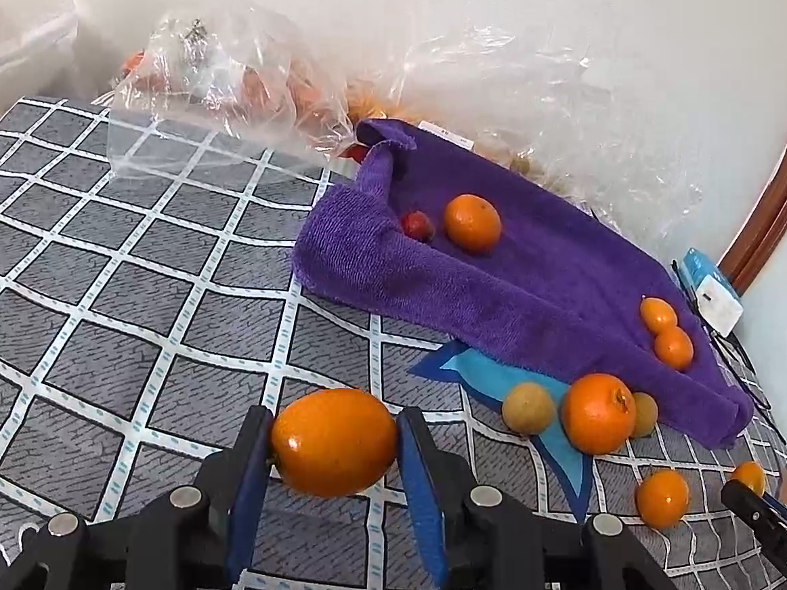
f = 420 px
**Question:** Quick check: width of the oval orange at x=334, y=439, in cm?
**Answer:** 3.3 cm.

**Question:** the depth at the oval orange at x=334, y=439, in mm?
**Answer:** 103 mm.

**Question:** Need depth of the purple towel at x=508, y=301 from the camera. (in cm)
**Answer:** 19.0 cm.

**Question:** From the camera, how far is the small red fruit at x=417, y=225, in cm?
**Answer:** 23.5 cm.

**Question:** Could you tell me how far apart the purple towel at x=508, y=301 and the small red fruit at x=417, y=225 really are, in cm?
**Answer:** 7.3 cm.

